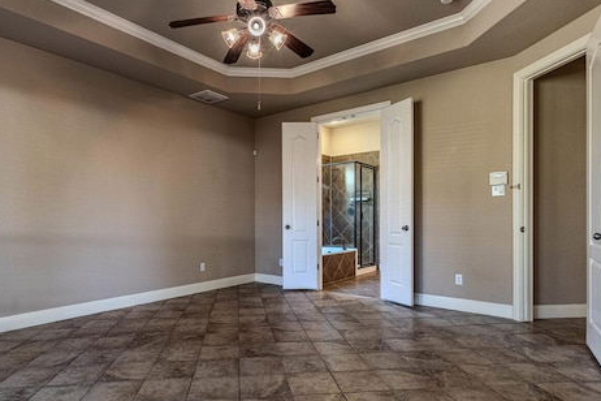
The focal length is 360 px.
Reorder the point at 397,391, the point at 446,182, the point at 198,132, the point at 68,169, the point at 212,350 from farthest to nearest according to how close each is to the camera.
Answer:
1. the point at 198,132
2. the point at 446,182
3. the point at 68,169
4. the point at 212,350
5. the point at 397,391

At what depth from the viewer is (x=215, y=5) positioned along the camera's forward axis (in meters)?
3.27

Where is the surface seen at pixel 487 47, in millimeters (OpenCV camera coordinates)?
(1741, -1429, 3670)

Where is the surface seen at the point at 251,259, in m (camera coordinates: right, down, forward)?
(-0.79, 0.95, 5.66)

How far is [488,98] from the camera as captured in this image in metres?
4.01

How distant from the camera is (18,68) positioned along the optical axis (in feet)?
10.7

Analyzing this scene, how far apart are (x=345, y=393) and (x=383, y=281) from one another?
2565 mm

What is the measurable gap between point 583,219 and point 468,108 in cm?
160

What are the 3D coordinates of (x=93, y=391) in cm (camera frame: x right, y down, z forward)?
(-124, 114, 202)

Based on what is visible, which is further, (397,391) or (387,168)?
(387,168)

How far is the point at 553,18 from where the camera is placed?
3.18 metres

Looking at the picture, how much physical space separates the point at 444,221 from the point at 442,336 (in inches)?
57.8

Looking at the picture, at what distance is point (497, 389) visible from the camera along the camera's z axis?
2199 millimetres

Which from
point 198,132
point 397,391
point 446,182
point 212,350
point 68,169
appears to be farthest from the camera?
point 198,132

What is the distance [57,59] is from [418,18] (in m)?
3.55

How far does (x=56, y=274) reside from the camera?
11.3 ft

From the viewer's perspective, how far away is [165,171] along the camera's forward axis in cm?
454

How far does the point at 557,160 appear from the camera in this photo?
394 centimetres

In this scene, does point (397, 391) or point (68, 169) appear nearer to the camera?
point (397, 391)

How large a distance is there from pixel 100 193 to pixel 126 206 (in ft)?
1.09

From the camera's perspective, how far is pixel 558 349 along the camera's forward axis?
2909 millimetres

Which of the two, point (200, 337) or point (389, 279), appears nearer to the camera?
point (200, 337)

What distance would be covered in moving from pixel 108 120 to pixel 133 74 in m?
0.59
